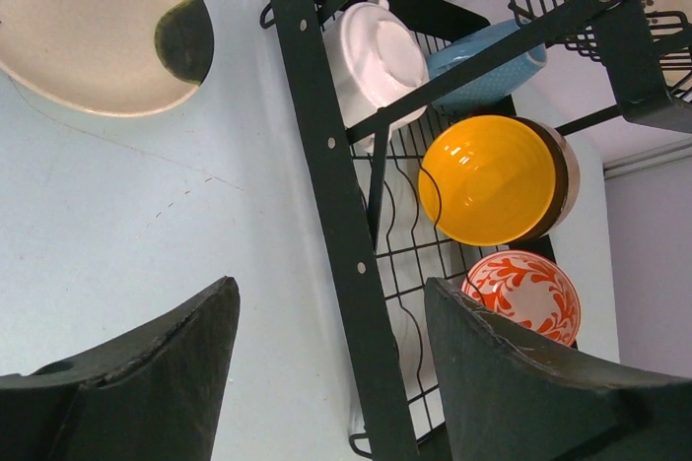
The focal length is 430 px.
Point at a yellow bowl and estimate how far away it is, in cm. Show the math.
Location: (486, 176)
Endpoints: (439, 228), (534, 133)
Apparent span = √((534 − 439)² + (228 − 133)²) = 134 px
Physical span ≈ 12.4 cm
Distance = focal length × physical span ÷ apparent span = 430 × 12.4 ÷ 134 = 39.8 cm
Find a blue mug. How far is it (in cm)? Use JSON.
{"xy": [489, 89], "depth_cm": 42.4}
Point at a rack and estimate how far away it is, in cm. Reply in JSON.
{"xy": [390, 250], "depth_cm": 38.0}
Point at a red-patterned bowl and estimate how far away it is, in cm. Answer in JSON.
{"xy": [520, 286], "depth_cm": 44.5}
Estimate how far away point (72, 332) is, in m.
0.240
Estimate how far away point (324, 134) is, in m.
0.317
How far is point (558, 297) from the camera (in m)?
0.417
